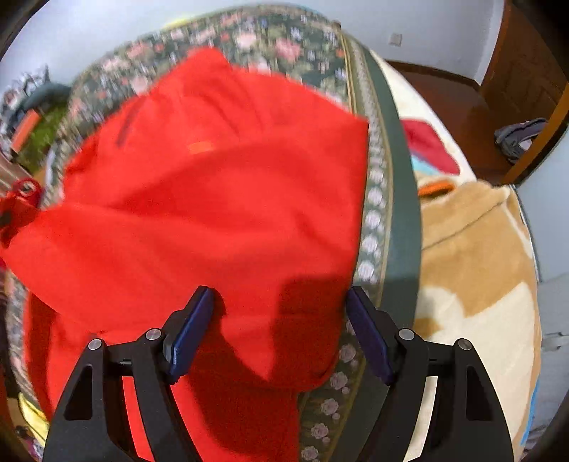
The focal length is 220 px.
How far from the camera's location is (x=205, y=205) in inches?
5.47

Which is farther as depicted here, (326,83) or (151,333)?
(326,83)

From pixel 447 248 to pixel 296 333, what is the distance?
126 mm

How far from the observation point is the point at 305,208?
13.4cm

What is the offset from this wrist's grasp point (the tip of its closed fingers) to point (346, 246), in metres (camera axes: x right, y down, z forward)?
(0.041, -0.029, 0.001)

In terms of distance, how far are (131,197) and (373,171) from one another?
192mm

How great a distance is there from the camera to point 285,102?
0.562 ft

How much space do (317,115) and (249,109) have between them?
60 millimetres

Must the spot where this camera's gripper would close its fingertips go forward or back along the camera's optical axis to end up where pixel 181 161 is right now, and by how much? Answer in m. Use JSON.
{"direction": "forward", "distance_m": 0.021}

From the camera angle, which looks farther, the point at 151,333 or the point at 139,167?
the point at 139,167

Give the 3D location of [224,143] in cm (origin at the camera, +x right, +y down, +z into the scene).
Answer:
(-4.1, -7.0, 15.4)

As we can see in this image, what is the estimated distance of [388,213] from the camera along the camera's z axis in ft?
0.465

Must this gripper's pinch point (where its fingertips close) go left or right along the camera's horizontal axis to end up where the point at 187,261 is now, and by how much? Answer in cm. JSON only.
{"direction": "left", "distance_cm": 5.6}

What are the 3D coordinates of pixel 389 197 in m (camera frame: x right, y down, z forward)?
(0.083, -0.028, 0.145)

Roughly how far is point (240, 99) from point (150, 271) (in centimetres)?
16.2

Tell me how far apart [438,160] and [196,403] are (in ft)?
1.027

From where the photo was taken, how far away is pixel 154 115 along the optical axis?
6.97 inches

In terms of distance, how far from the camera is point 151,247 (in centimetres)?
12.9

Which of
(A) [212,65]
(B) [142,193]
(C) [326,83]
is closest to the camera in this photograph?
(B) [142,193]

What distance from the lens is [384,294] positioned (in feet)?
0.406

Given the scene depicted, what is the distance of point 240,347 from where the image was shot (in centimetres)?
10.4

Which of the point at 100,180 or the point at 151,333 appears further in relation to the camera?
the point at 100,180

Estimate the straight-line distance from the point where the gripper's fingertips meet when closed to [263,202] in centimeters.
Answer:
5.8

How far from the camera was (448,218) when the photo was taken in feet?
0.428

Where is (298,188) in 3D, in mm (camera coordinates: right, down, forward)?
(13, -30, 139)

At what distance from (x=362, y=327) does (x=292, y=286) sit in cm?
4.5

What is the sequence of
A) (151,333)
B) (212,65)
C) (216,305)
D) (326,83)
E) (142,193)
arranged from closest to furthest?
(151,333)
(216,305)
(142,193)
(212,65)
(326,83)
